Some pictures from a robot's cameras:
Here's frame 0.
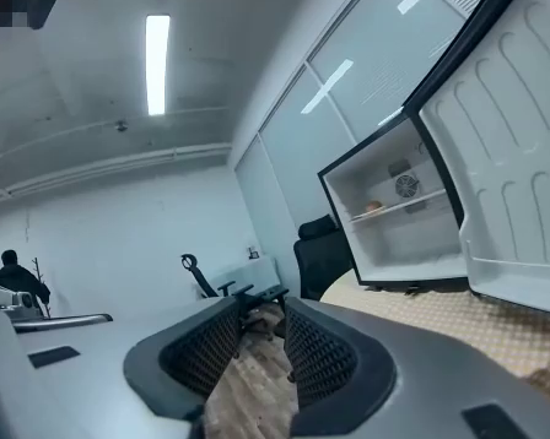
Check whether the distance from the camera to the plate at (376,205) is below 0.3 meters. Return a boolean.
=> False
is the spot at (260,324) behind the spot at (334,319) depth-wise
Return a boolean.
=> True
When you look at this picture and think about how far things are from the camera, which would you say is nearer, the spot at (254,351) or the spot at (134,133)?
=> spot at (254,351)
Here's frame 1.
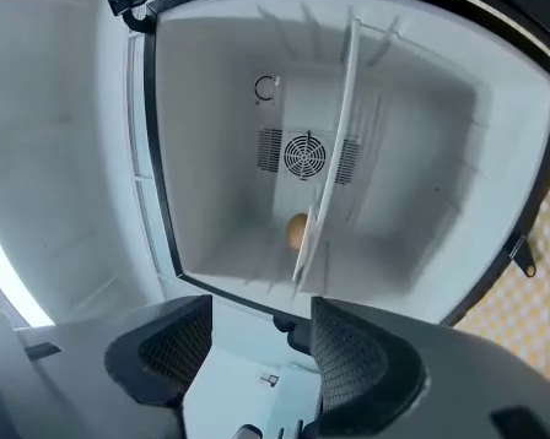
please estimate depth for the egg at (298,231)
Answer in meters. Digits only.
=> 0.28
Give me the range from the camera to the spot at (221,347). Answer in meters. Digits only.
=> 2.20
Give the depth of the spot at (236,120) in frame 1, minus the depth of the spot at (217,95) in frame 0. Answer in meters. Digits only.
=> -2.38
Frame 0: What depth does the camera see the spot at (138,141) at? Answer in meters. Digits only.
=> 2.57
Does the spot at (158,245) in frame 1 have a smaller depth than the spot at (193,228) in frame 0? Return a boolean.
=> True
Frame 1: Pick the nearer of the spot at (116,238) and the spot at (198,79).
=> spot at (198,79)
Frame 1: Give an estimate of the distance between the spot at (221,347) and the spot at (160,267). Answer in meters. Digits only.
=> 1.40
